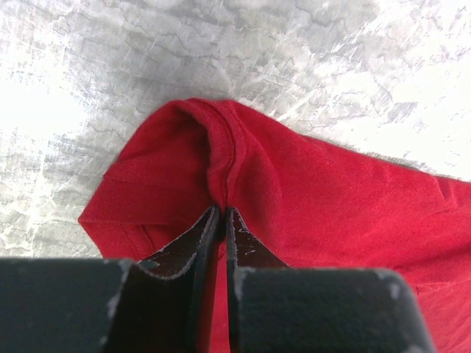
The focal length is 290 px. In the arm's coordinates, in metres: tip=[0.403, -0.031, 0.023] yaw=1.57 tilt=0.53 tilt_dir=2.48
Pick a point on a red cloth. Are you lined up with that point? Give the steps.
Red cloth: at (324, 204)
Where the gripper would land: (217, 202)
Error right in the picture: about 0.067 m
Error up in the picture: about -0.011 m
Picture right, in the arm's axes = (cos(yaw), sin(yaw)) = (cos(1.57), sin(1.57)) = (0.001, 1.000)
Picture up, in the arm's axes = (-sin(yaw), cos(yaw)) = (-1.000, 0.001)
Move = error right * picture right + error up * picture up = 0.067 * (0.001, 1.000) + (-0.011) * (-1.000, 0.001) = (0.011, 0.067) m
New position = tip + move = (0.403, -0.031) + (0.011, 0.067) = (0.414, 0.036) m
Distance to move = sqrt(0.011^2 + 0.067^2) = 0.068 m
Lined up (within 0.02 m)? 0.068 >= 0.02, so no
